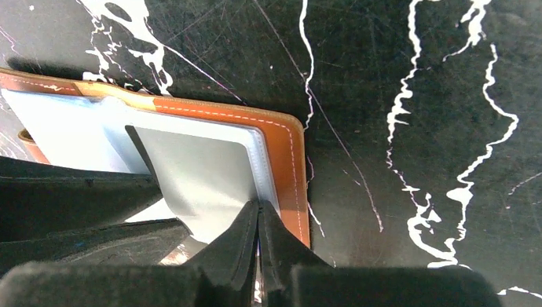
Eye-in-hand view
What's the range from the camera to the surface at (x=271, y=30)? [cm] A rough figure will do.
9 cm, roughly.

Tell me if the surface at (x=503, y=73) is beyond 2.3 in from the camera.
Yes

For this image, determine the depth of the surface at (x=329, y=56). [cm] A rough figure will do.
The surface at (x=329, y=56) sits about 9 cm away.

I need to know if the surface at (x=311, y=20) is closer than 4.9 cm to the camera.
No

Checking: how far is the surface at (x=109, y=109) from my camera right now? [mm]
Around 140 mm.

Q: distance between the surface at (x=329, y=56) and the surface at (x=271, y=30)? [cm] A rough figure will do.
It's about 2 cm.

